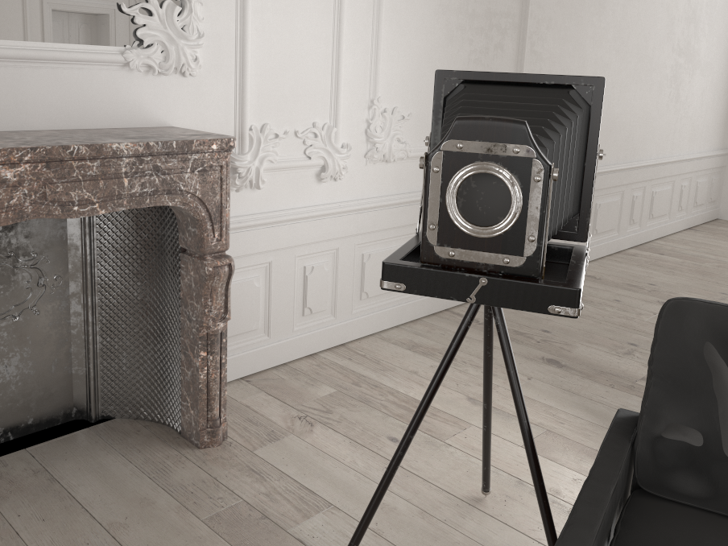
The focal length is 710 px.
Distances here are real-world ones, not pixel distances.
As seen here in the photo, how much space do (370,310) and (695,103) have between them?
4.85 metres

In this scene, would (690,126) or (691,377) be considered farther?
(690,126)

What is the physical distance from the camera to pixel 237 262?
11.0 feet

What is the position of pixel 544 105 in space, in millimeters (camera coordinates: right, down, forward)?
(510, -473, 1984)

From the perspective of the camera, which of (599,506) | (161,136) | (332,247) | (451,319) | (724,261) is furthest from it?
(724,261)

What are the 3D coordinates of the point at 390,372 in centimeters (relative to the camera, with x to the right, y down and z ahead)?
(13, 51, 370)

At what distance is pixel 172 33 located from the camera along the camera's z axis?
283 centimetres

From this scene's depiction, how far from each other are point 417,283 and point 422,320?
8.62 feet

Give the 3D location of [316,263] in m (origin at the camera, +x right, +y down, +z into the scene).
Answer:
(-0.25, -0.05, 3.75)

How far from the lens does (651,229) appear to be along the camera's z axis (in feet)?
22.7

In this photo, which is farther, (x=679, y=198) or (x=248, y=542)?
(x=679, y=198)

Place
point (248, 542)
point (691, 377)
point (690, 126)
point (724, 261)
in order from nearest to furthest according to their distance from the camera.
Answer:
1. point (691, 377)
2. point (248, 542)
3. point (724, 261)
4. point (690, 126)

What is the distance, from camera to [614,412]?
3400mm

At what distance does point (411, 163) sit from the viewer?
413cm

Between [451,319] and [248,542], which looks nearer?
[248,542]

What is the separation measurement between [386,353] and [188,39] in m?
1.96

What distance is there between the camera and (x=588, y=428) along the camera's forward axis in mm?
3242

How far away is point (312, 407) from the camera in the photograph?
3293 millimetres

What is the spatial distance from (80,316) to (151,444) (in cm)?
60

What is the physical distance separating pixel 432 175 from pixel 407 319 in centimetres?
266

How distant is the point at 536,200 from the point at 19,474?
2130 millimetres

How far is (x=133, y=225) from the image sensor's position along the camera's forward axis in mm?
2861

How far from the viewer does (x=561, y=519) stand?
2.58 meters
